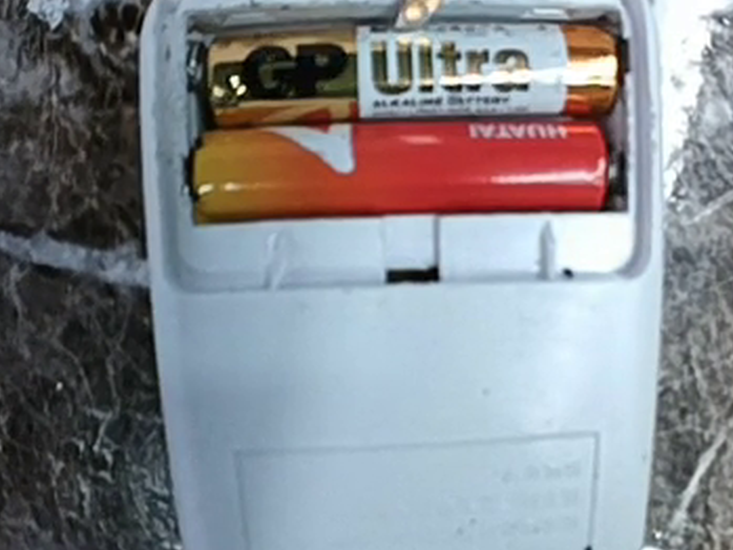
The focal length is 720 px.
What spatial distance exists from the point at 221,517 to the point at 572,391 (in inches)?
1.55

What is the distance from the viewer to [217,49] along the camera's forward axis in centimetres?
7.2

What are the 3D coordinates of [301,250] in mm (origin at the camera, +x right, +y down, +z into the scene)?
(-6, -2, 71)

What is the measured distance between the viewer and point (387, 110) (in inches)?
2.85

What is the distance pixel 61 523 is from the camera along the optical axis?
0.303 ft

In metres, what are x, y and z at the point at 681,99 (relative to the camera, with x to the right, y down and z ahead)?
(0.039, -0.022, 0.082)

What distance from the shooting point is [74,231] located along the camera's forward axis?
86 millimetres

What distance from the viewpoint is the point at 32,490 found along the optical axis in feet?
0.301

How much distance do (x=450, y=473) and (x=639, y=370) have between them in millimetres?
23

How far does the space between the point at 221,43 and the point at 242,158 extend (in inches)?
0.51

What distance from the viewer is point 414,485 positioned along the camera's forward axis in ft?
0.237

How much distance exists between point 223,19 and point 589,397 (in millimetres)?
56

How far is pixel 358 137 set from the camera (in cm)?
7.2

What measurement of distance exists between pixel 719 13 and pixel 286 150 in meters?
0.057

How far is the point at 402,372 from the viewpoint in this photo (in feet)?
0.234

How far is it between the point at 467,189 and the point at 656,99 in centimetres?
2.4

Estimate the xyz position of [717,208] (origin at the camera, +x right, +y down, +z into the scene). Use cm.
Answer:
(4.4, -0.9, 8.4)

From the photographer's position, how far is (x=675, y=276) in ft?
0.279
